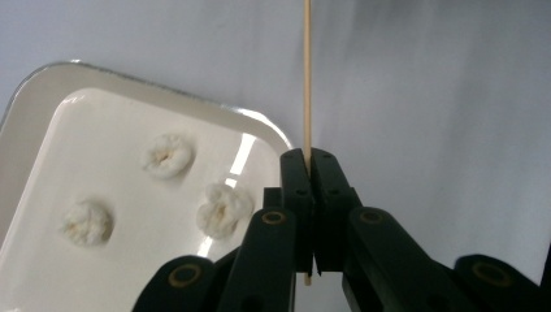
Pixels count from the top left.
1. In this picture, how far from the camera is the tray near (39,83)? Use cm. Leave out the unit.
14.4
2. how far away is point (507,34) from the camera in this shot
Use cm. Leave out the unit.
14.5
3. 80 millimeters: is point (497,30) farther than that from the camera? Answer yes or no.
yes
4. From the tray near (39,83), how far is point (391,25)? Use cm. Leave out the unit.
18.7
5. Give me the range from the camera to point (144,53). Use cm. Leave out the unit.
15.9
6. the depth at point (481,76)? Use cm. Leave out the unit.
14.4
